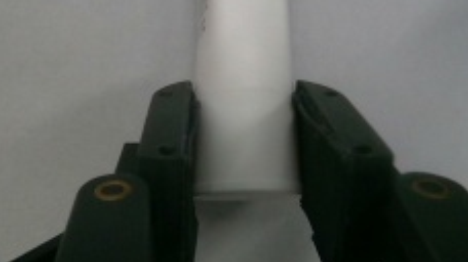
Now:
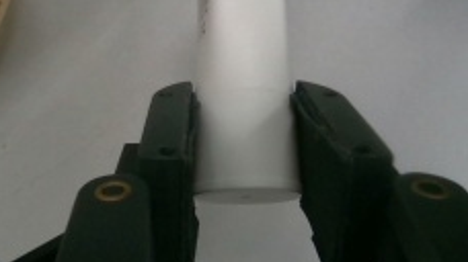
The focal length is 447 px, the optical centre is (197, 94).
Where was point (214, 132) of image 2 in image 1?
moved
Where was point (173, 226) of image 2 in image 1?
on the gripper
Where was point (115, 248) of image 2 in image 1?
on the gripper
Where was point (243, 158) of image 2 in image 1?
moved
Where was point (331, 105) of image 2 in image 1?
on the gripper
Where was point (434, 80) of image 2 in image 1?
out of view
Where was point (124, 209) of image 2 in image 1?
on the gripper
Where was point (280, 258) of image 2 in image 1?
out of view
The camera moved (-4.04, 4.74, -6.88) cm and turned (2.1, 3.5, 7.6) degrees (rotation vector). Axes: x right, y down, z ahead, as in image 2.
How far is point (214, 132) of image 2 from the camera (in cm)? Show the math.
Match in image 1: it moved, so can't triangulate
Estimated depth ≈ 8.2 cm
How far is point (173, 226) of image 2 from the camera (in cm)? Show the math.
Match in image 1: it moves with the camera, so can't triangulate
Estimated depth ≈ 7.1 cm
